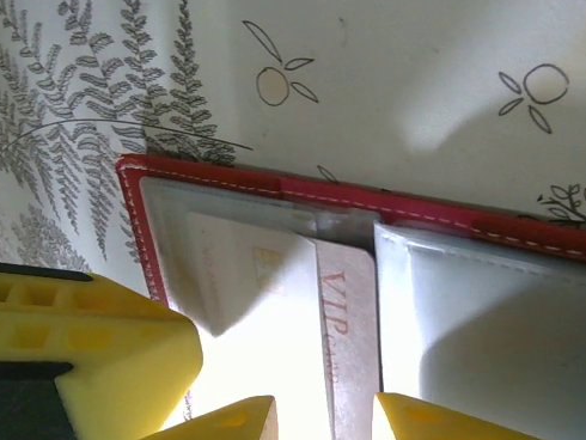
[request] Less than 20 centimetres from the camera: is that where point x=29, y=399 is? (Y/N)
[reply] Y
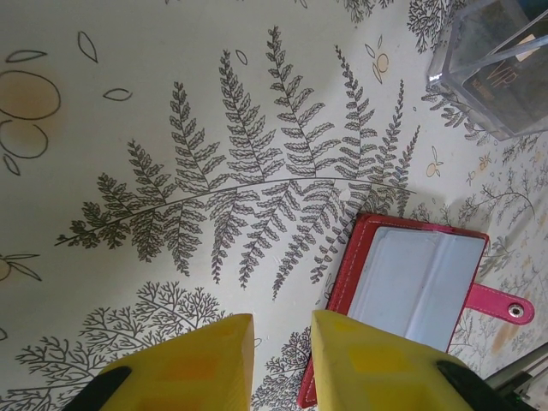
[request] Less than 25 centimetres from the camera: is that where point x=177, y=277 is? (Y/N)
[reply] Y
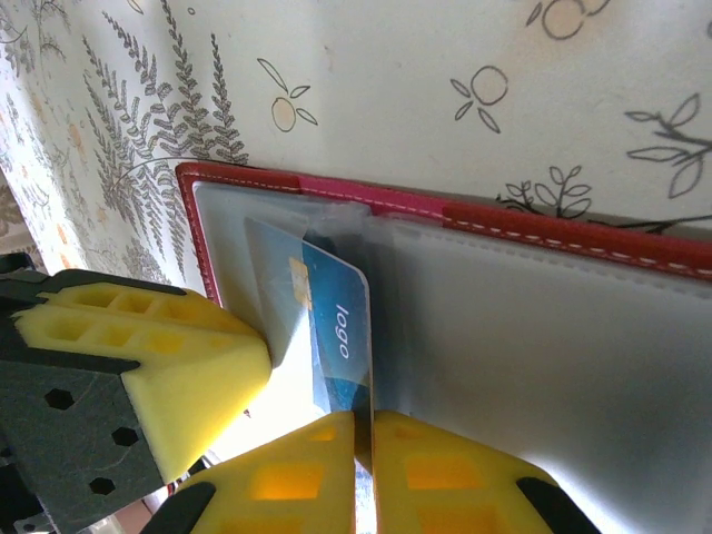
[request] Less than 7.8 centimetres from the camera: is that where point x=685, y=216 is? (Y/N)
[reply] Y
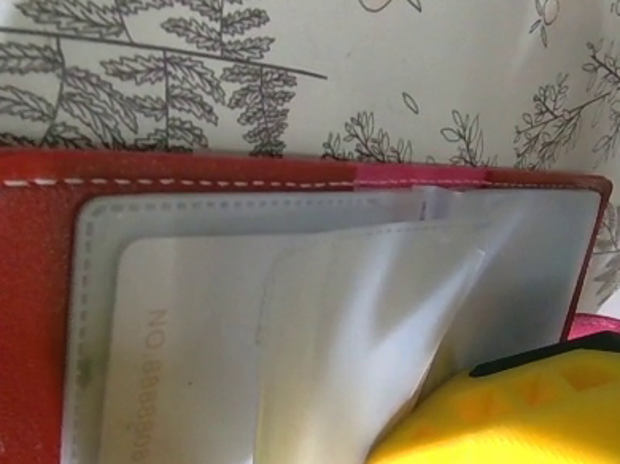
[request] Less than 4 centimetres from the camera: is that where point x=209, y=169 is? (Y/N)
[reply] N
